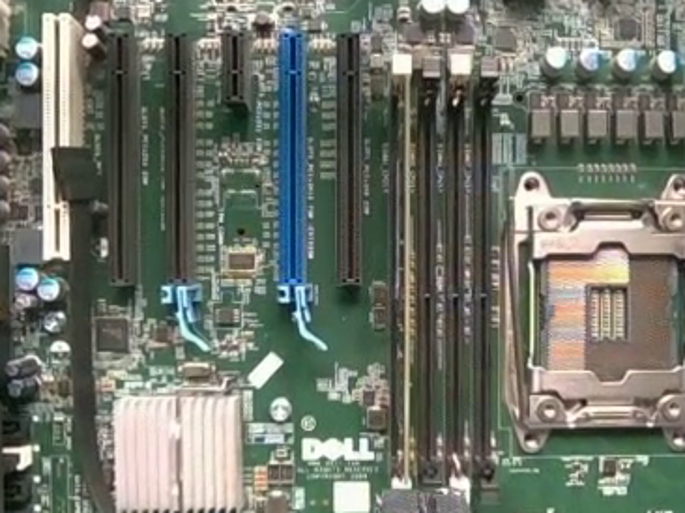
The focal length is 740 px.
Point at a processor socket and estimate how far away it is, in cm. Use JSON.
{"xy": [605, 274], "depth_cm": 27.1}
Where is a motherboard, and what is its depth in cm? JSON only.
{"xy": [418, 240], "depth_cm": 27.0}
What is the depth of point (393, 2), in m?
0.271
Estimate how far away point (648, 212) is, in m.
0.273
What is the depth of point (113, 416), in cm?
26.1
